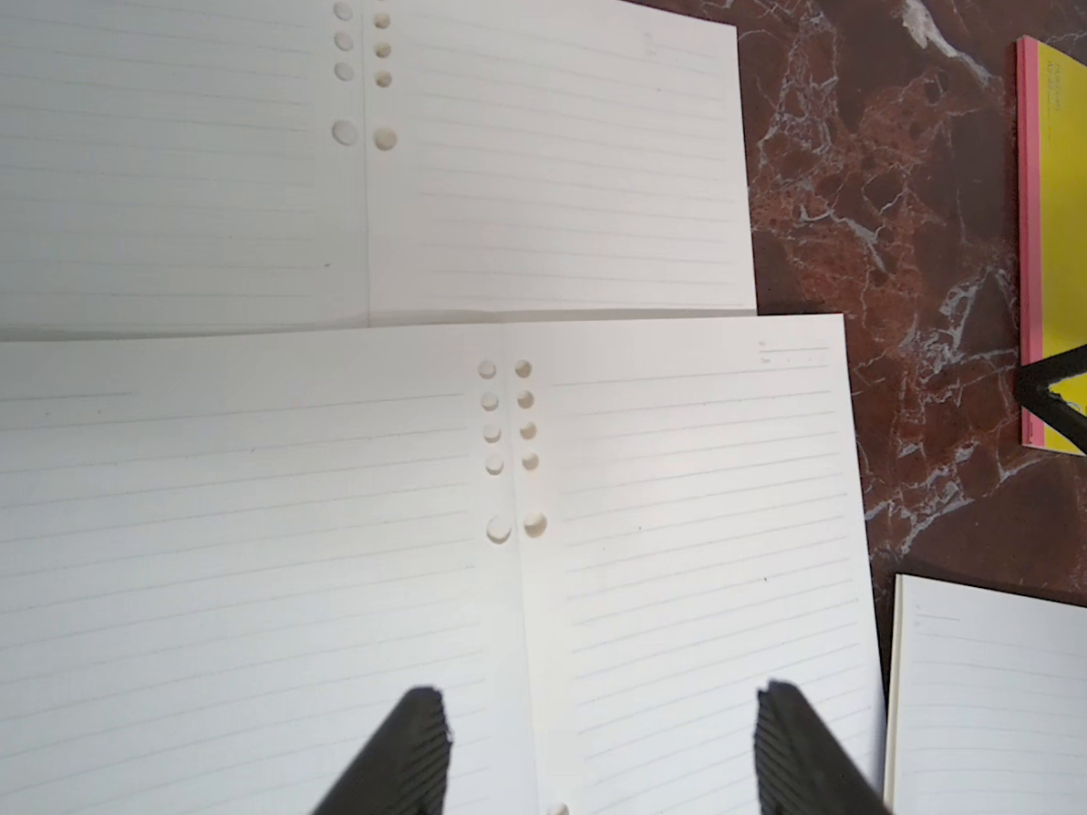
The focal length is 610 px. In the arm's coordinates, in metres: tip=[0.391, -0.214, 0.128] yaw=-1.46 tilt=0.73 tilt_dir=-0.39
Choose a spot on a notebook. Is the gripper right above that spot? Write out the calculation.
Notebook: at (1077, 723)
Going straight down, the gripper lands at: (465, 591)
Error right in the image ≈ 0.299 m
Error up in the image ≈ -0.078 m
Image right, in the arm's axes = (cos(yaw), sin(yaw)) = (cos(-1.46), sin(-1.46)) = (0.111, -0.994)
Image up, in the arm's axes = (-sin(yaw), cos(yaw)) = (0.994, 0.111)
Move = error right × image right + error up × image up = 0.299 × (0.111, -0.994) + (-0.078) × (0.994, 0.111) = (-0.044, -0.306) m
Target = tip + move = (0.391, -0.214) + (-0.044, -0.306) = (0.347, -0.520) m
Distance to move = √((-0.044)² + (-0.306)²) = 0.309 m
Lined up (within 0.02 m)? 0.309 ≥ 0.02, so no
